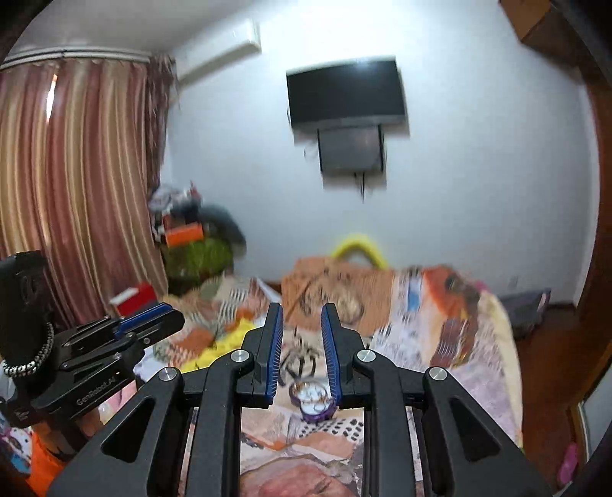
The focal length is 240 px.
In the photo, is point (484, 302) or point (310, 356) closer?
point (310, 356)

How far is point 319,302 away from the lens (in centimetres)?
74.4

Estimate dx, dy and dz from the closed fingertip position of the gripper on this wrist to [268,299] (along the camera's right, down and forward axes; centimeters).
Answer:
(-14.9, 19.7, 102.4)

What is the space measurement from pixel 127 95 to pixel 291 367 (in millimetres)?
2292

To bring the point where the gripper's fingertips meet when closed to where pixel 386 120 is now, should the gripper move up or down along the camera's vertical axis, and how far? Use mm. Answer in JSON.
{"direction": "up", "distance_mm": 812}

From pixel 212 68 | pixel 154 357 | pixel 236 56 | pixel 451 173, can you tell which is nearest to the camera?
pixel 154 357

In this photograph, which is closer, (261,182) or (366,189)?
(366,189)

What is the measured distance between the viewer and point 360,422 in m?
0.301

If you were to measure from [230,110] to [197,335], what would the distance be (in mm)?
1639

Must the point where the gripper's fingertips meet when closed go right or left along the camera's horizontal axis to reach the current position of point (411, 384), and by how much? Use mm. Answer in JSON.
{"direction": "right", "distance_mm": 38}

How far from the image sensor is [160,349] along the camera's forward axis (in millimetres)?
745

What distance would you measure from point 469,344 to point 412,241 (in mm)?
1036

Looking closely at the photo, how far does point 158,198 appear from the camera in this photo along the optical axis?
1.774 m

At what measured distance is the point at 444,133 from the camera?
1099 mm

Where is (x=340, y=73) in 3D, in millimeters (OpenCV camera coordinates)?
(261, -1117, 1146)

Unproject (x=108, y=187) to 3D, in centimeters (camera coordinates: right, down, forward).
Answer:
(-148.0, -50.8, 135.0)

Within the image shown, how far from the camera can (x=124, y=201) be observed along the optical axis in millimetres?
1471

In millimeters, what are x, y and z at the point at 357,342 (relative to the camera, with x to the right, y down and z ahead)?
(24, 36, 88)

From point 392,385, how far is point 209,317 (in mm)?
1127

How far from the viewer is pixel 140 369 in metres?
0.626

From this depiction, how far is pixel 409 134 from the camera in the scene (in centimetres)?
119.3

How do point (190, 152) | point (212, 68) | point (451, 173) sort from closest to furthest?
point (451, 173) → point (212, 68) → point (190, 152)

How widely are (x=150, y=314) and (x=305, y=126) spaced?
1486 mm

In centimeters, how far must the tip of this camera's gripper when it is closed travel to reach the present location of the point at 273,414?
36.5

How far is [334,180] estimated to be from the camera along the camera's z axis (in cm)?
148.2

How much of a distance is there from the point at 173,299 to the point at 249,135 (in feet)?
4.155
